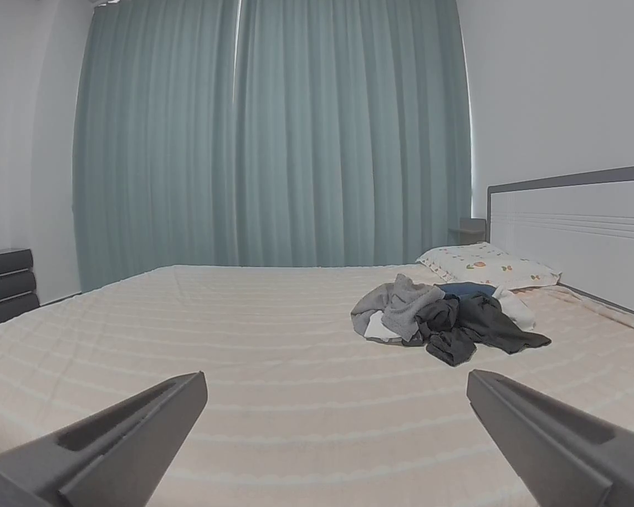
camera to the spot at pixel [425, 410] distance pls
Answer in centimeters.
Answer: 43.2 centimeters.
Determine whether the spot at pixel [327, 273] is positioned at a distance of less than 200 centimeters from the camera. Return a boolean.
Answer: True
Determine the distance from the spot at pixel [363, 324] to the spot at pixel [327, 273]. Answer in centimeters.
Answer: 78.3 centimeters.
